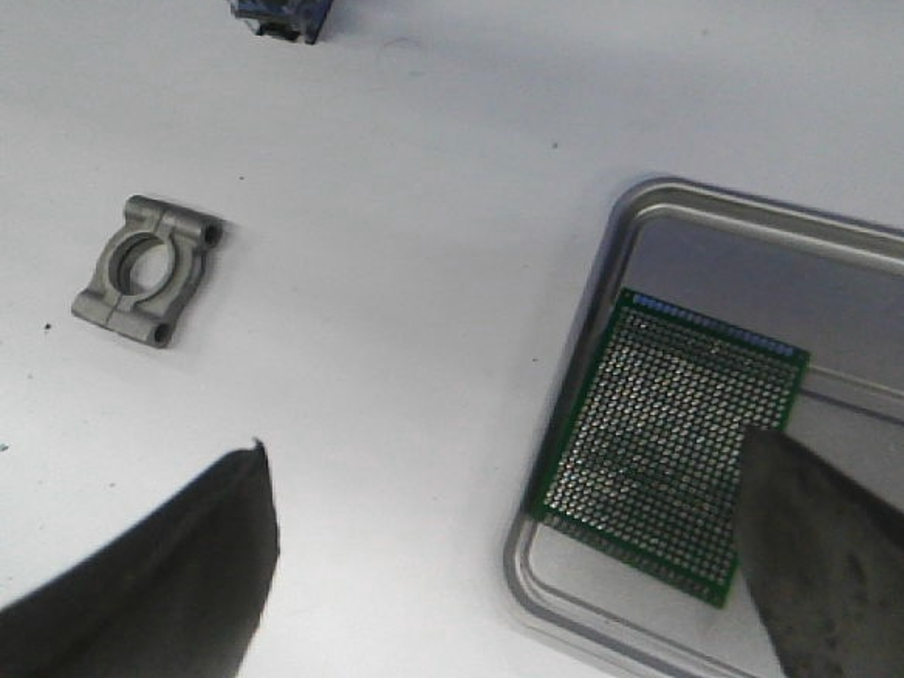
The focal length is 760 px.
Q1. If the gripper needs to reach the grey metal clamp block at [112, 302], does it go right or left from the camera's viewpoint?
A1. Left.

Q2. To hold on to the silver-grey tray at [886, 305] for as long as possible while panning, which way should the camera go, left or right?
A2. Right.

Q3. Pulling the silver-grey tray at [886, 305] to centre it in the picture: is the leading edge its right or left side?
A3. Left.

